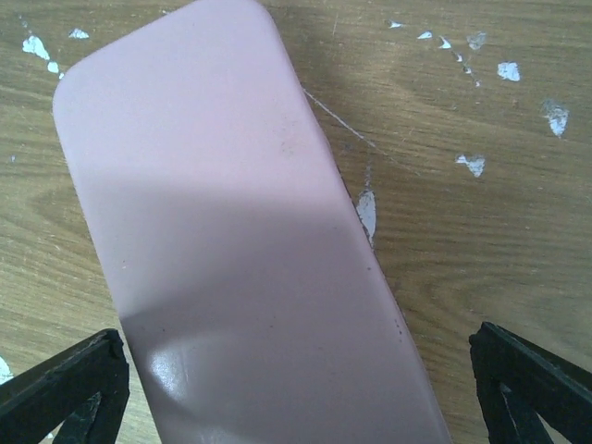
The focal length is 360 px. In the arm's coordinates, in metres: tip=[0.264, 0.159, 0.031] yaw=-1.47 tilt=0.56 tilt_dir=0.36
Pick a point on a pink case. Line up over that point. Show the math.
Pink case: at (265, 332)
Spot straight below the gripper: (299, 347)
Gap right in the picture ≈ -0.006 m
Gap up in the picture ≈ 0.006 m
Picture right, in the arm's axes = (cos(yaw), sin(yaw)) = (cos(-1.47), sin(-1.47)) = (0.101, -0.995)
Picture up, in the arm's axes = (-sin(yaw), cos(yaw)) = (0.995, 0.101)
Move = gap right × picture right + gap up × picture up = -0.006 × (0.101, -0.995) + 0.006 × (0.995, 0.101) = (0.005, 0.007) m
New position = tip + move = (0.264, 0.159) + (0.005, 0.007) = (0.269, 0.166) m
Distance to move = √(0.005² + 0.007²) = 0.009 m
Lined up before moving (within 0.02 m)? 0.009 < 0.02, so yes
